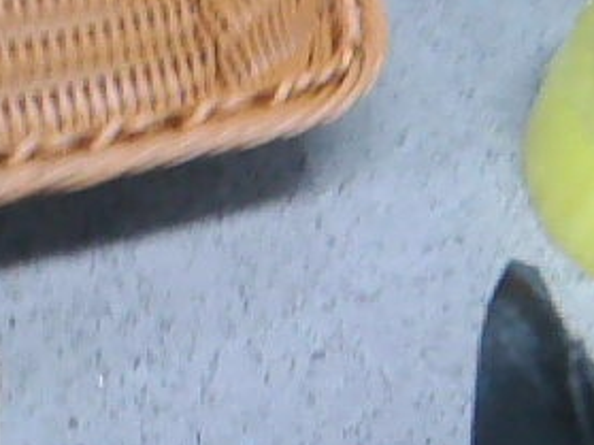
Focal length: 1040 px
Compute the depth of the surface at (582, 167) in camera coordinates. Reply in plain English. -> The camera is separated from the surface at (582, 167) by 0.312 m.
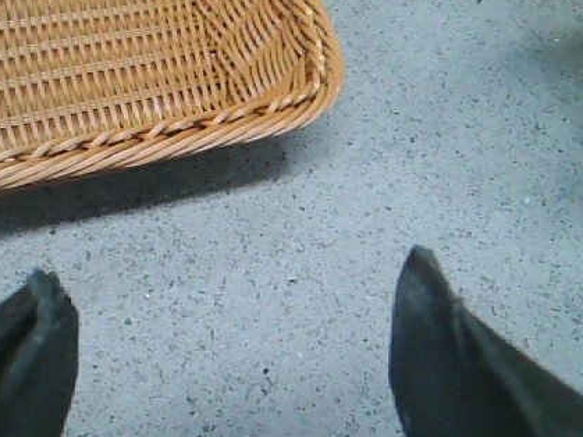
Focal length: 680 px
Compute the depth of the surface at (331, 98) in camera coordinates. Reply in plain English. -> The camera is separated from the surface at (331, 98) by 0.270 m.
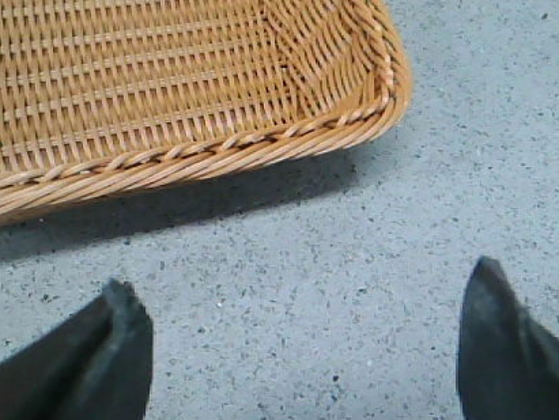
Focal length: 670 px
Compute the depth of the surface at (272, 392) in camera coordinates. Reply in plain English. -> The camera is separated from the surface at (272, 392) by 0.275 m.
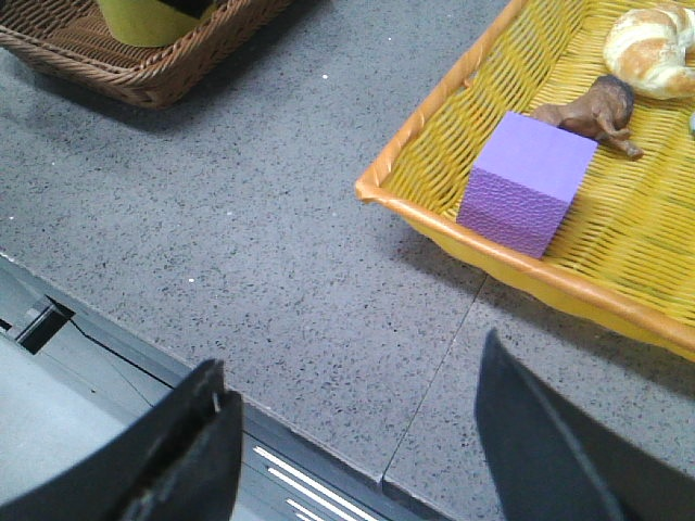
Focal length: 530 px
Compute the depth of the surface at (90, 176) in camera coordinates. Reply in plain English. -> The camera is separated from the surface at (90, 176) by 0.437 m.
